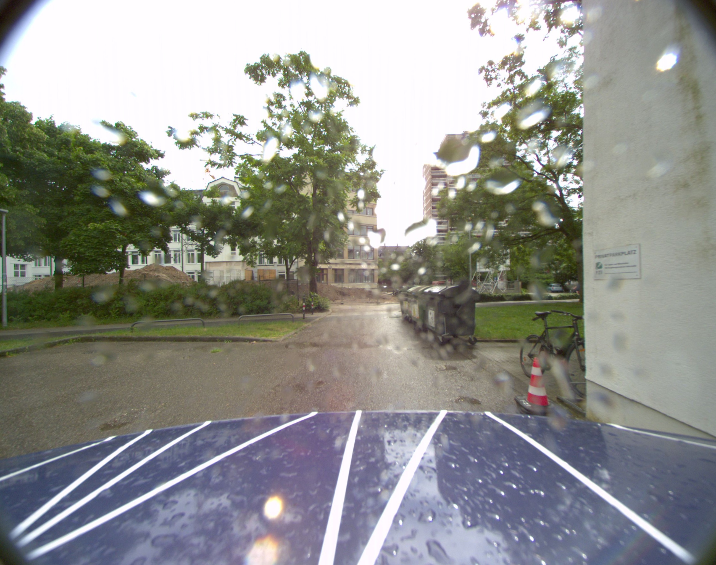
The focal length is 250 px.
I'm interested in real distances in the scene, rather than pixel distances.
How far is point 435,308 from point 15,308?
17.0 metres

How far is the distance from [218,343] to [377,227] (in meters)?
42.0

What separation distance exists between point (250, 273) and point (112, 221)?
3456 centimetres

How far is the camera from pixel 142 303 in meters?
11.8

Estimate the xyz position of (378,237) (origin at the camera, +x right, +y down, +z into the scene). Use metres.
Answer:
(3.45, -8.70, 45.89)

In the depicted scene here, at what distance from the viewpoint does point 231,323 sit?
1088 centimetres

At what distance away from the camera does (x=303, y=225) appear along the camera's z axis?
11492 mm

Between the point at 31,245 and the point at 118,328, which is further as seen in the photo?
the point at 31,245

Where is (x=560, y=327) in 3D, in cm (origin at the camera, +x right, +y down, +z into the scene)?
(254, 53, 317)

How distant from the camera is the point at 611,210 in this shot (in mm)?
2204

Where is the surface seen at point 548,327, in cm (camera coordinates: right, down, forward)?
(272, 61, 362)

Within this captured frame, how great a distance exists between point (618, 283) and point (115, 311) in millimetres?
16351

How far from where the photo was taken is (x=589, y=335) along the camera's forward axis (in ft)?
8.00

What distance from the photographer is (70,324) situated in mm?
10969

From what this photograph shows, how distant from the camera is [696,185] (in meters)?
1.63

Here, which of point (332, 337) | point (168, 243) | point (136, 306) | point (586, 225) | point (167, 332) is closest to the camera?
point (586, 225)

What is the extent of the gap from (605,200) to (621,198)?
161mm

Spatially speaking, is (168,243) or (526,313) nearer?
(526,313)

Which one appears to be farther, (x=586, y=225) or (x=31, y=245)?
(x=31, y=245)

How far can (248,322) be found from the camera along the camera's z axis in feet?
36.9

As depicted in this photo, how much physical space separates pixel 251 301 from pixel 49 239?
34.5ft

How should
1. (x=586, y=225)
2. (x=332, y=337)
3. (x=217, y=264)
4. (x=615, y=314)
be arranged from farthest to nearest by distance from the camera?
(x=217, y=264) > (x=332, y=337) > (x=586, y=225) > (x=615, y=314)

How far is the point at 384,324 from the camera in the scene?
10709 millimetres
